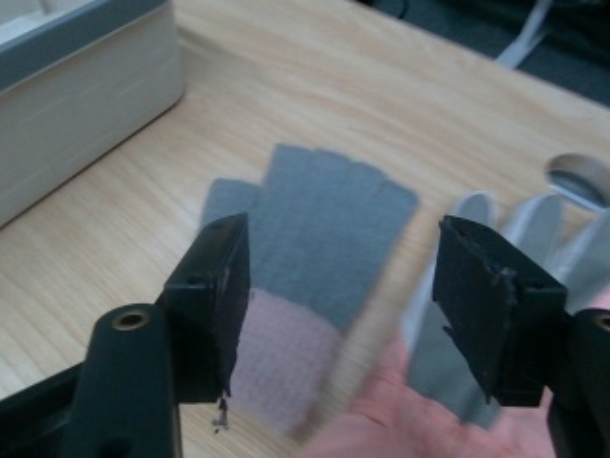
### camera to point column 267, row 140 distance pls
10.8 inches

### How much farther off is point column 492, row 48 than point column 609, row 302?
49.3 inches

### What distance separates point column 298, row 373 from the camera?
6.8 inches

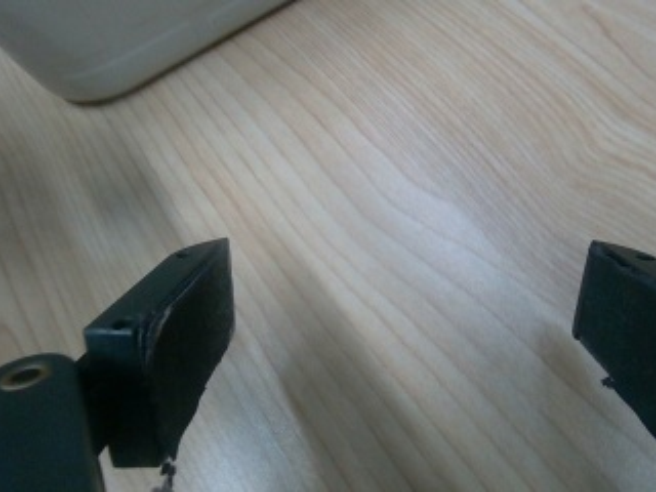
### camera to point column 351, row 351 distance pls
4.6 inches

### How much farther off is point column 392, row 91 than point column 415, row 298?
1.5 inches

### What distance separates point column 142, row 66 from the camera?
6.8 inches

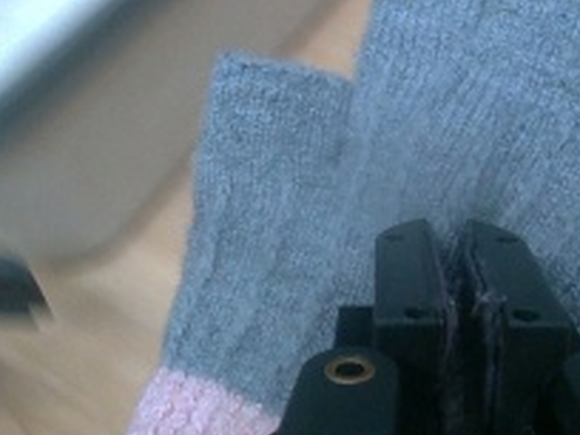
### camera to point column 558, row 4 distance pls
4.4 inches

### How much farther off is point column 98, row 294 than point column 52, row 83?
2.3 inches

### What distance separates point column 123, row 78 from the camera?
8.3 inches

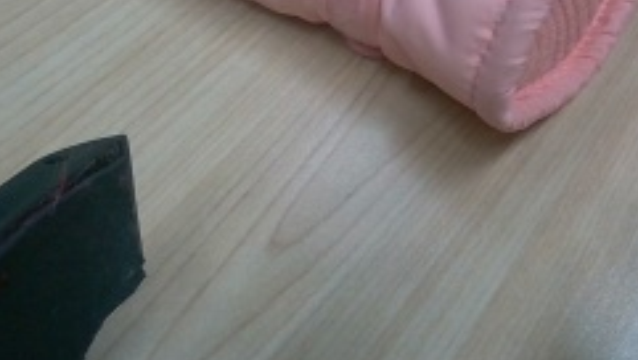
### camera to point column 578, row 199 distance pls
5.3 inches

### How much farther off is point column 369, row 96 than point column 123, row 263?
2.7 inches

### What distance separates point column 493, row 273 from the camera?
5.0 inches

